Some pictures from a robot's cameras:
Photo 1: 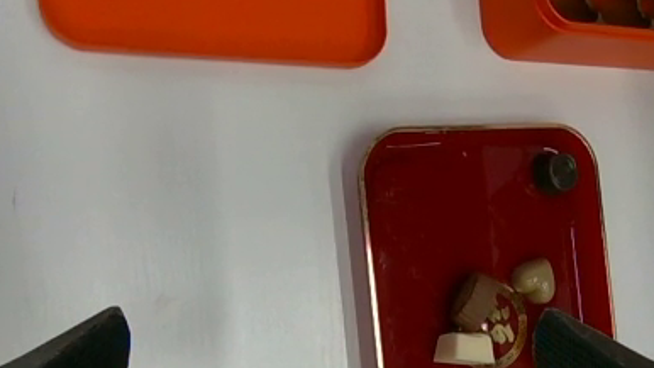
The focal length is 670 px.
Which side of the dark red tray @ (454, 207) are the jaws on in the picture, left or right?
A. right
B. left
B
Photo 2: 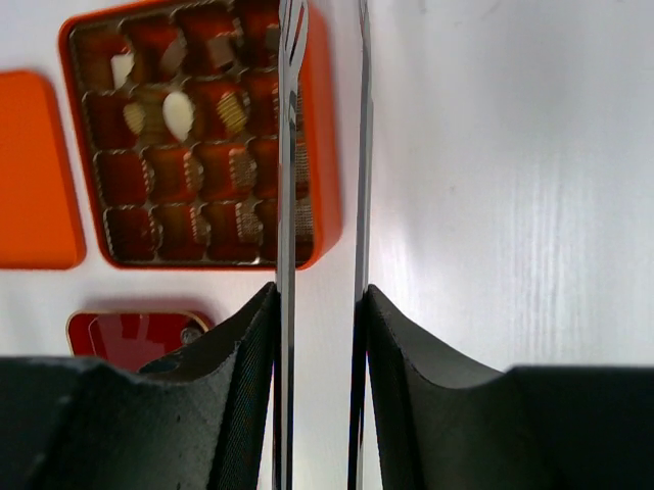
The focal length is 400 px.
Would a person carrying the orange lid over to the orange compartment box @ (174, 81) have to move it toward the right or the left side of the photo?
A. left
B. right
B
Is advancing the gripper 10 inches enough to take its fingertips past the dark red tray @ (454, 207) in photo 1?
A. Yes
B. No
A
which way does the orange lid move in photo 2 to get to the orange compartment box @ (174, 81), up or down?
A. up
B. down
A
